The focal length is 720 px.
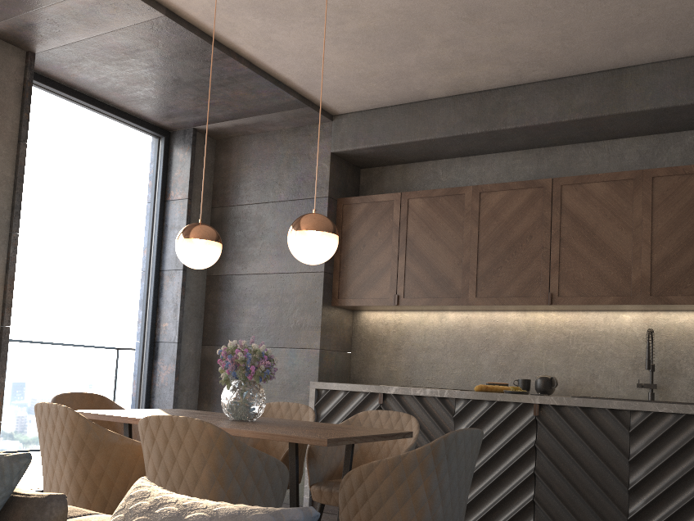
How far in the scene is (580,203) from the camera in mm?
4873

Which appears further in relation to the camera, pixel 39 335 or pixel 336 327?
pixel 336 327

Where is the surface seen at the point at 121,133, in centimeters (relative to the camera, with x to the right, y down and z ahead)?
(-180, -101, 581)

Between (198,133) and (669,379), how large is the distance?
411 cm

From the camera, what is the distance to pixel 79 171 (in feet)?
17.8

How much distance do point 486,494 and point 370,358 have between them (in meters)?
1.59

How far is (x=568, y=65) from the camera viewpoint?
4.75 metres

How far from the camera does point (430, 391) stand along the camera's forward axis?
490cm

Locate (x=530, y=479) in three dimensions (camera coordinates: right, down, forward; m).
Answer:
(1.16, 1.38, 4.50)

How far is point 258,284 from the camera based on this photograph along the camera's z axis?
233 inches

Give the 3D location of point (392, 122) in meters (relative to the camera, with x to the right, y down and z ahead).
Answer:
(0.34, -1.03, 5.54)

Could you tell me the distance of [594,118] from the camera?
4.81 m

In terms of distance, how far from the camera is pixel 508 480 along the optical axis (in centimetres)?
458

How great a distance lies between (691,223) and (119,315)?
4145mm

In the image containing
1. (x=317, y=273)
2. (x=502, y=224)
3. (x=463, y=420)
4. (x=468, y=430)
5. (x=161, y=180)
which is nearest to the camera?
(x=468, y=430)

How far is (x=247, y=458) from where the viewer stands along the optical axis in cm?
252

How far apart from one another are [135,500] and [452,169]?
4.55 meters

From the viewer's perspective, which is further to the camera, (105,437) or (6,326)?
(6,326)

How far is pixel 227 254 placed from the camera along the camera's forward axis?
20.2 ft

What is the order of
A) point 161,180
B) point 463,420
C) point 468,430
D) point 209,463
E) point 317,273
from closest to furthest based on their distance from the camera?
point 209,463, point 468,430, point 463,420, point 317,273, point 161,180

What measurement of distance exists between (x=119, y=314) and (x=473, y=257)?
9.18ft

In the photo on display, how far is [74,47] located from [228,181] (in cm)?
185
